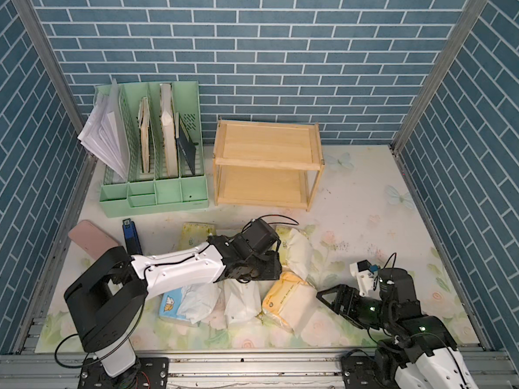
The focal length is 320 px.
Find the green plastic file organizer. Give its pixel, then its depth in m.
(167, 163), 1.060 m
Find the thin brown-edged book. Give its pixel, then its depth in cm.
(144, 111), 103.1 cm
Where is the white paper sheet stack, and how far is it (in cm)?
(106, 132), 90.3 cm
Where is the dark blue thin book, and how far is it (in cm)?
(187, 149), 104.4 cm
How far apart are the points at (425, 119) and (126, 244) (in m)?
1.063
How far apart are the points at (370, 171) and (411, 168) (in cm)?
16.7
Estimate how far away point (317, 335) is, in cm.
81.8
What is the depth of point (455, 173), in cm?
96.1
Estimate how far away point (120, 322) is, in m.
0.452
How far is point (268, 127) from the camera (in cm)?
99.4
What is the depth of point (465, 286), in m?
0.934
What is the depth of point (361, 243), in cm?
99.5
